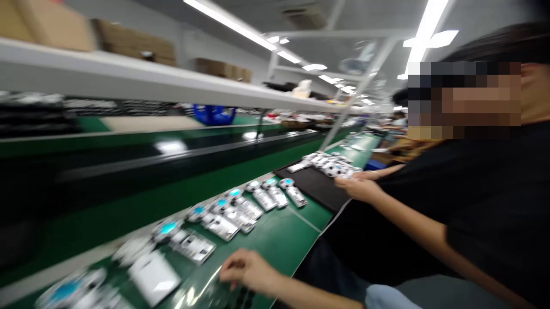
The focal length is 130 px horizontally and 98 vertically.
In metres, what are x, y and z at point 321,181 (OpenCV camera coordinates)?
(0.234, 0.218, 0.737)

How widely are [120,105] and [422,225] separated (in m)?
3.571

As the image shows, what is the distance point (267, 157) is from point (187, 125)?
0.714 metres

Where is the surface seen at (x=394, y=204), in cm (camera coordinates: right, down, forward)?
(27.0, 16.2, 31.3)

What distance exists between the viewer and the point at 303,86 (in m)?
0.751

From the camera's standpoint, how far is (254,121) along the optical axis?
147.6 cm

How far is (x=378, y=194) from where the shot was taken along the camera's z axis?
353mm

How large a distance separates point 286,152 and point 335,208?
85.3cm

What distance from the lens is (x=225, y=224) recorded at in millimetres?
404

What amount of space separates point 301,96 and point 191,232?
0.915 metres

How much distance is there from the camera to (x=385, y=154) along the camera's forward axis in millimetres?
1954

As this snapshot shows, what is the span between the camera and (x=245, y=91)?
39.1 centimetres

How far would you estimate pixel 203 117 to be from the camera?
1.152 meters

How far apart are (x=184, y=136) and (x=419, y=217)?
1419 mm

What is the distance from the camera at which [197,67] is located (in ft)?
8.365

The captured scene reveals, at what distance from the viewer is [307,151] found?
5.144ft

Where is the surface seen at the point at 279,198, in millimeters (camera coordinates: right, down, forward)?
(2, 259, 558)
